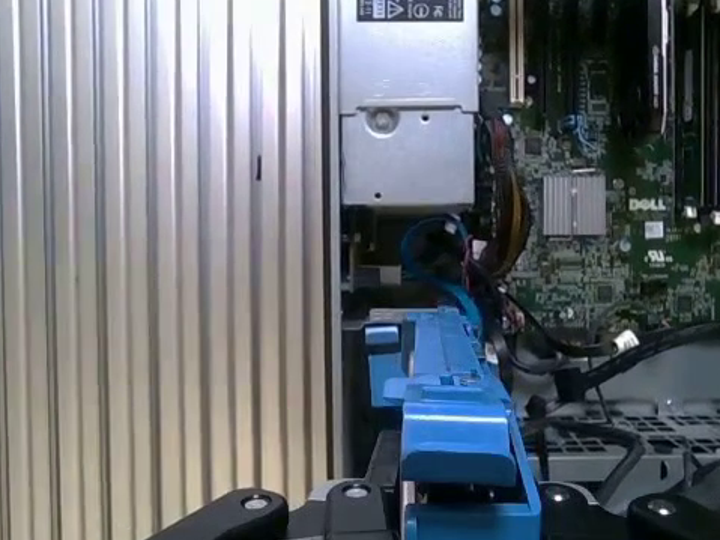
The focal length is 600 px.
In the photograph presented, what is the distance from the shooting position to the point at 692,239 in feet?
1.34

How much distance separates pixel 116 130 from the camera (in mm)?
455

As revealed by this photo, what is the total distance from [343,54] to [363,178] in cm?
5.8

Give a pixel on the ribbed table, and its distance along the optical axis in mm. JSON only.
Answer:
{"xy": [139, 203], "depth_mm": 455}

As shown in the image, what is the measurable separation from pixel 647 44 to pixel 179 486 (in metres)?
0.45

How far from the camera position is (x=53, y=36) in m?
0.46

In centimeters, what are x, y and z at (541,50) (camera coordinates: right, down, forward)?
(12.7, -15.3, 40.7)

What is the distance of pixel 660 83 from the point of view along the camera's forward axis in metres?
0.34

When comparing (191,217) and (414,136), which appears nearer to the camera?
(414,136)

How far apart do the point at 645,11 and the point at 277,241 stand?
287 millimetres

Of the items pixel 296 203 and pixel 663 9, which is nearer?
pixel 663 9

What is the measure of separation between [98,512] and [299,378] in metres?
0.19

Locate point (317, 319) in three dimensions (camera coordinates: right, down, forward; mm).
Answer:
(-31, 37, 447)

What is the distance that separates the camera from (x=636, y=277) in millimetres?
412

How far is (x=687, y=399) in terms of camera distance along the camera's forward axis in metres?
0.42

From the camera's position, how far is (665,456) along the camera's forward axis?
33.9 cm

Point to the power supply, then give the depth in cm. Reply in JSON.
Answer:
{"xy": [402, 128], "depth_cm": 27.8}

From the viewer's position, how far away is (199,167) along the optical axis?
0.45m
